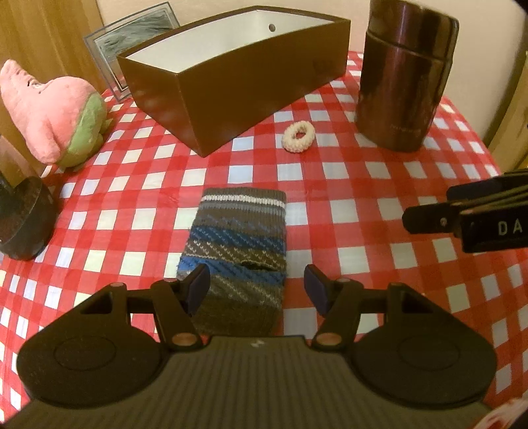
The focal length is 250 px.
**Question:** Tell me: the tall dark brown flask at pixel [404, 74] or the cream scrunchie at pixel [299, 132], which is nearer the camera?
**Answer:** tall dark brown flask

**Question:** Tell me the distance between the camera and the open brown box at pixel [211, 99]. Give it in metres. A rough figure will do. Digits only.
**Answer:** 0.25

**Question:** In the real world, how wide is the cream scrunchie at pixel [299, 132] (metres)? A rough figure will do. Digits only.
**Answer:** 0.04

